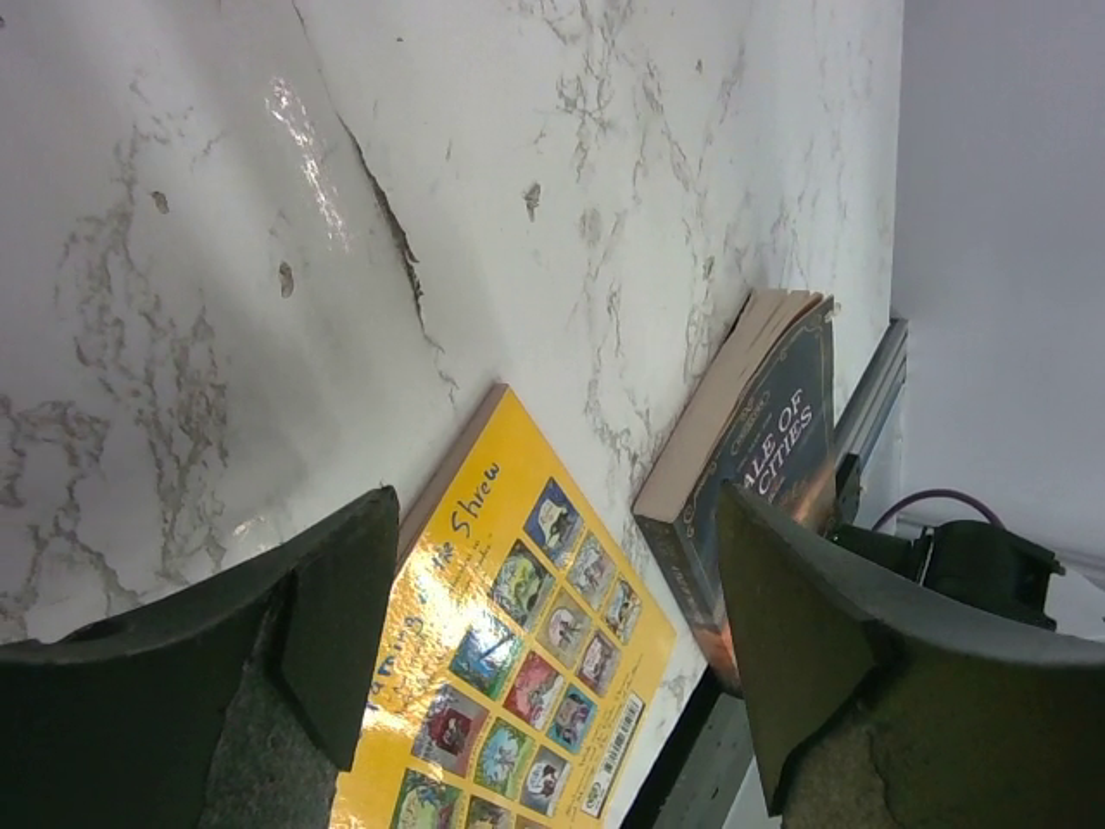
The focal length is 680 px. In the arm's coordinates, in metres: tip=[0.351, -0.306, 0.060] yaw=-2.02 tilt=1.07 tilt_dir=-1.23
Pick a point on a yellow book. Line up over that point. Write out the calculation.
Yellow book: at (524, 655)
Spot straight below the gripper: (405, 463)
Offset right in the image ≈ 0.042 m
Offset up in the image ≈ -0.076 m
Image right, in the arm's axes = (cos(yaw), sin(yaw)) = (cos(-2.02), sin(-2.02)) = (-0.434, -0.901)
Image up, in the arm's axes = (-sin(yaw), cos(yaw)) = (0.901, -0.434)
Move = offset right × image right + offset up × image up = 0.042 × (-0.434, -0.901) + (-0.076) × (0.901, -0.434) = (-0.087, -0.005) m
Goal = tip + move = (0.351, -0.306) + (-0.087, -0.005) = (0.264, -0.311) m
Distance to move = √((-0.087)² + (-0.005)²) = 0.087 m
Lined up before the move (within 0.02 m)? 0.087 ≥ 0.02, so no
